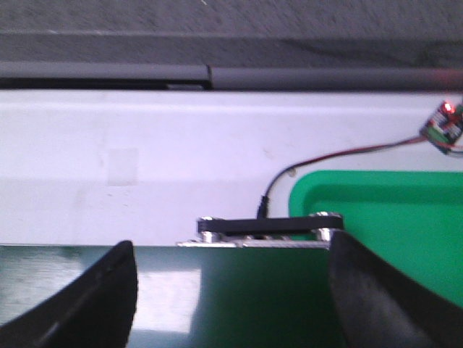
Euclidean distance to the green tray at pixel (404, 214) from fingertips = 0.282 m
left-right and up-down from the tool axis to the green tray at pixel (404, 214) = 0.167 m right, then 0.094 m down
